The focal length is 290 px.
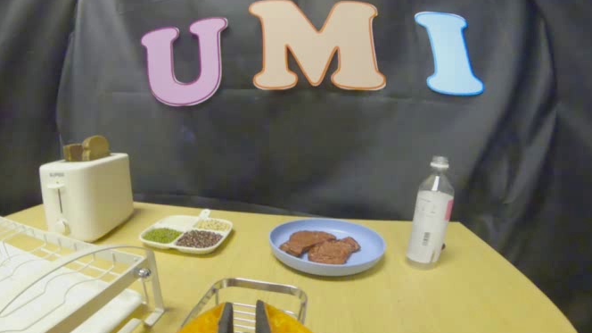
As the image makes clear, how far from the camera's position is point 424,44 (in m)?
0.661

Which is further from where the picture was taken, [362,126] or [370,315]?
[362,126]

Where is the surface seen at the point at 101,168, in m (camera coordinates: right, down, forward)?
(-0.367, -0.004, 0.468)

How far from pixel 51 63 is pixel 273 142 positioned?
92.2cm

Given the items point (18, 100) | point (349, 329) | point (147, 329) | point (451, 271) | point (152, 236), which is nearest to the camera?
point (147, 329)

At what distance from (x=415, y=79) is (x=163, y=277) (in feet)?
2.424

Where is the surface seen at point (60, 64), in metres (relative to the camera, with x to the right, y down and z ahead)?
(-0.872, -0.492, 0.789)

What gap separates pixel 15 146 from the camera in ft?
2.132

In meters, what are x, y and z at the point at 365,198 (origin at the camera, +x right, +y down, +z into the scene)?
(0.181, 0.090, 0.730)

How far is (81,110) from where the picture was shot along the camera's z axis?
82.7cm

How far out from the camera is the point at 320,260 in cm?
41.6

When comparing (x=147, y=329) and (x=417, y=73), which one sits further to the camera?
(x=417, y=73)

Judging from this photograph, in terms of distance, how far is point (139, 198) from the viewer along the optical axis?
842 mm

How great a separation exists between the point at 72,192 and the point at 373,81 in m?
0.718

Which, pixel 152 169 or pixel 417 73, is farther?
pixel 152 169

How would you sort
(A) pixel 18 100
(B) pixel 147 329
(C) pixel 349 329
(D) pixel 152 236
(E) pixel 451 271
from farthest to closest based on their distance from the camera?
(A) pixel 18 100 → (D) pixel 152 236 → (E) pixel 451 271 → (C) pixel 349 329 → (B) pixel 147 329

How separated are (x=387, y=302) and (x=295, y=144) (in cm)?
50.5

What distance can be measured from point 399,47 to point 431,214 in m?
0.512

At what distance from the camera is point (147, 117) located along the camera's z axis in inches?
31.50

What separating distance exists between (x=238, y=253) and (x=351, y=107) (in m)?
0.480

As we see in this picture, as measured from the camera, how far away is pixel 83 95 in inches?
32.28

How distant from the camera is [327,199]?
751 mm

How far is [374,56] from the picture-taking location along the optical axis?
68.5 cm
